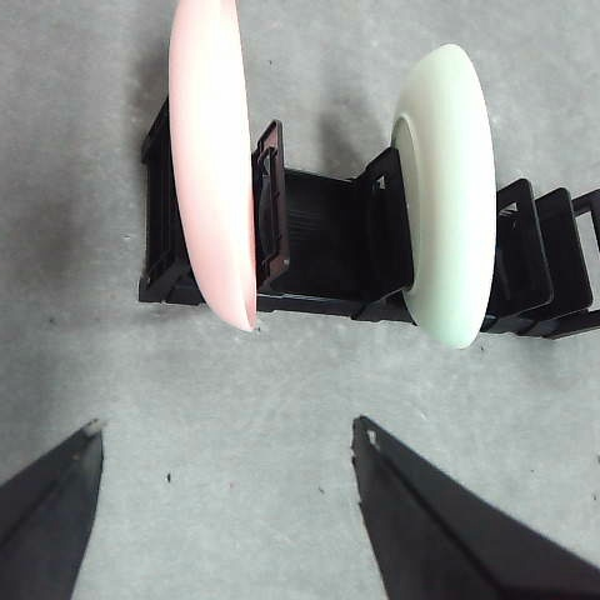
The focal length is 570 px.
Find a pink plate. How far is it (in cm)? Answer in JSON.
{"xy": [210, 134], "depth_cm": 24.0}
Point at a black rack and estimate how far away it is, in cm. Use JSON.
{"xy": [333, 236], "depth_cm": 45.3}
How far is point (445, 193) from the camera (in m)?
0.313
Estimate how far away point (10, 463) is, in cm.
32.2
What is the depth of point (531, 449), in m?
0.475
